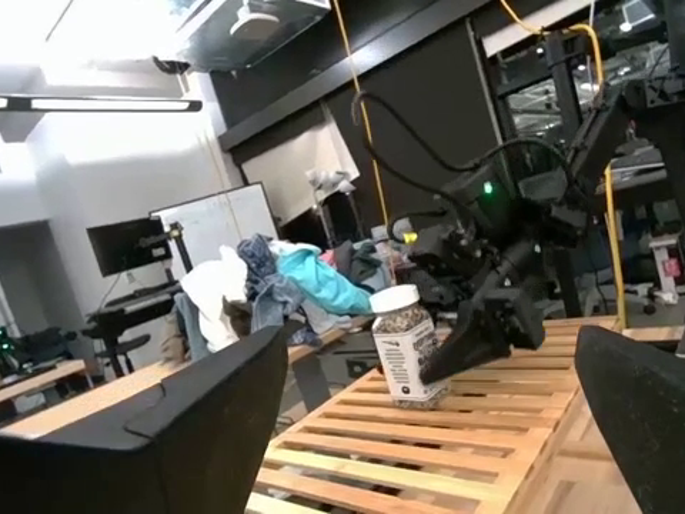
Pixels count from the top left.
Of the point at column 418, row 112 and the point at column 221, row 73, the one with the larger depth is the point at column 221, row 73.
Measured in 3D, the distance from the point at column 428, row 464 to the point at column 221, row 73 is 15ft.
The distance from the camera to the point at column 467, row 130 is 11ft.
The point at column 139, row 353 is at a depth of 12ft.
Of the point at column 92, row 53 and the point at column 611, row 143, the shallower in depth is the point at column 611, row 143.
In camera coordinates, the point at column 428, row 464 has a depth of 1ft.
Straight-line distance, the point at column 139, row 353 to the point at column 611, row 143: 12ft.
